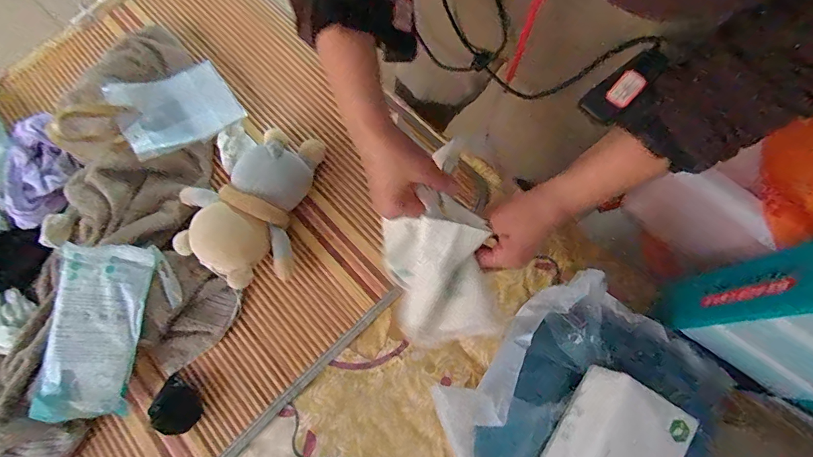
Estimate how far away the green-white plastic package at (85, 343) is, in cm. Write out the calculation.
Opposite edges: (110, 245), (74, 420)
Actual size ~ 26.5 cm
Size in the image = sqrt((110 - 74)**2 + (420 - 245)**2) = 179 px
Focal length ~ 390 px
Distance = focal length * actual size / size in the image = 390 * 26.5 / 179 = 57.7 cm
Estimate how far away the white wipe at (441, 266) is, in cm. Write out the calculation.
Opposite edges: (427, 187), (427, 346)
Actual size ~ 17.6 cm
Size in the image = 346 - 187 = 159 px
Distance = focal length * actual size / size in the image = 390 * 17.6 / 159 = 43.2 cm
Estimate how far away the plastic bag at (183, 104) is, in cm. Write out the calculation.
Opposite edges: (118, 124), (230, 90)
Actual size ~ 21.8 cm
Size in the image = sqrt((230 - 118)**2 + (124 - 90)**2) = 117 px
Distance = focal length * actual size / size in the image = 390 * 21.8 / 117 = 72.7 cm
